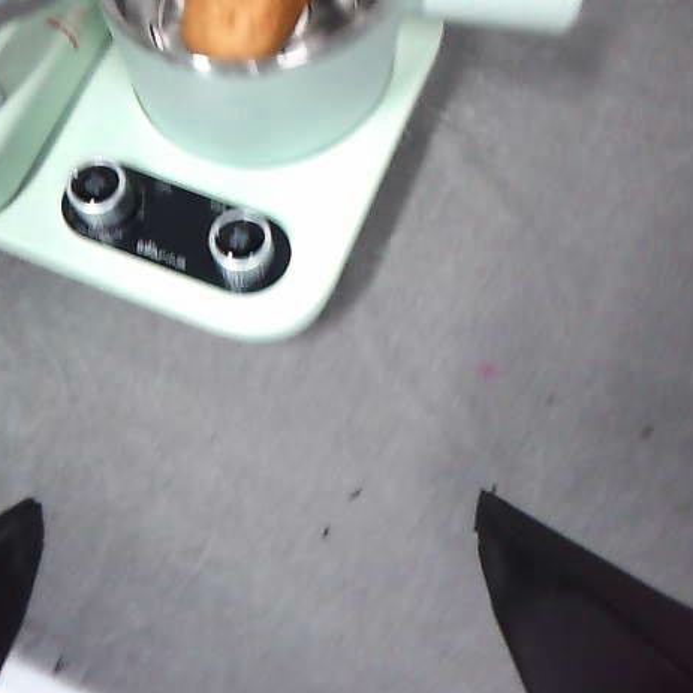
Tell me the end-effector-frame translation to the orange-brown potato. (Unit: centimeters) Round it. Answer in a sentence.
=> For the tool tip to get to the orange-brown potato, move it 2 cm left, 10 cm up and 25 cm forward.
